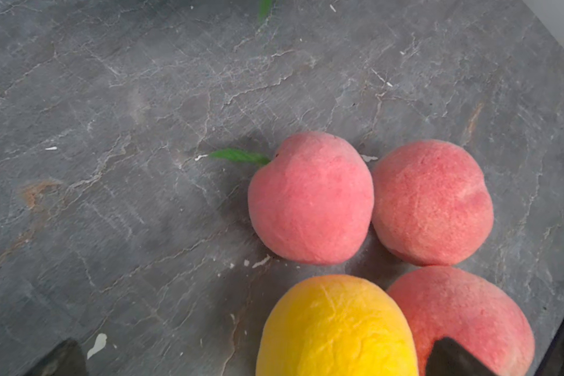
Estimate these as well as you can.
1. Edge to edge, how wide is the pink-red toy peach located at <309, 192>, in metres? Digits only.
0.068
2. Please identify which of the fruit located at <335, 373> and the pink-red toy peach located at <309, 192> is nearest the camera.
fruit
